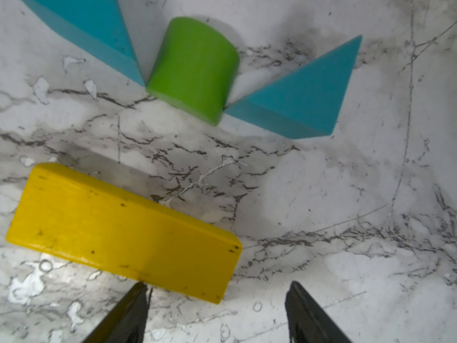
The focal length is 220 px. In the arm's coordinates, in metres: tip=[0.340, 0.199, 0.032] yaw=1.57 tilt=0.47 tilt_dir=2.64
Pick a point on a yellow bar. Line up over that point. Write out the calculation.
Yellow bar: at (79, 219)
Going straight down, the gripper lands at: (219, 294)
Error right in the picture ≈ -0.055 m
Error up in the picture ≈ 0.036 m
Picture right, in the arm's axes = (cos(yaw), sin(yaw)) = (cos(1.57), sin(1.57)) = (0.001, 1.000)
Picture up, in the arm's axes = (-sin(yaw), cos(yaw)) = (-1.000, 0.001)
Move = error right × picture right + error up × picture up = -0.055 × (0.001, 1.000) + 0.036 × (-1.000, 0.001) = (-0.036, -0.055) m
New position = tip + move = (0.340, 0.199) + (-0.036, -0.055) = (0.304, 0.144) m
Distance to move = √((-0.036)² + (-0.055)²) = 0.066 m
Lined up to begin with (within 0.02 m)? 0.066 ≥ 0.02, so no
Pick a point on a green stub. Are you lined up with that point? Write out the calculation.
Green stub: at (197, 61)
Going straight down, the gripper lands at: (219, 294)
Error right in the picture ≈ -0.011 m
Error up in the picture ≈ 0.093 m
Picture right, in the arm's axes = (cos(yaw), sin(yaw)) = (cos(1.57), sin(1.57)) = (0.001, 1.000)
Picture up, in the arm's axes = (-sin(yaw), cos(yaw)) = (-1.000, 0.001)
Move = error right × picture right + error up × picture up = -0.011 × (0.001, 1.000) + 0.093 × (-1.000, 0.001) = (-0.093, -0.011) m
New position = tip + move = (0.340, 0.199) + (-0.093, -0.011) = (0.247, 0.188) m
Distance to move = √((-0.093)² + (-0.011)²) = 0.094 m
Lined up (within 0.02 m)? 0.094 ≥ 0.02, so no
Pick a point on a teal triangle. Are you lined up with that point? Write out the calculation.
Teal triangle: at (294, 108)
Going straight down, the gripper lands at: (219, 294)
Error right in the picture ≈ 0.025 m
Error up in the picture ≈ 0.075 m
Picture right, in the arm's axes = (cos(yaw), sin(yaw)) = (cos(1.57), sin(1.57)) = (0.001, 1.000)
Picture up, in the arm's axes = (-sin(yaw), cos(yaw)) = (-1.000, 0.001)
Move = error right × picture right + error up × picture up = 0.025 × (0.001, 1.000) + 0.075 × (-1.000, 0.001) = (-0.075, 0.025) m
New position = tip + move = (0.340, 0.199) + (-0.075, 0.025) = (0.265, 0.224) m
Distance to move = √((-0.075)² + 0.025²) = 0.079 m
Lined up (within 0.02 m)? 0.079 ≥ 0.02, so no
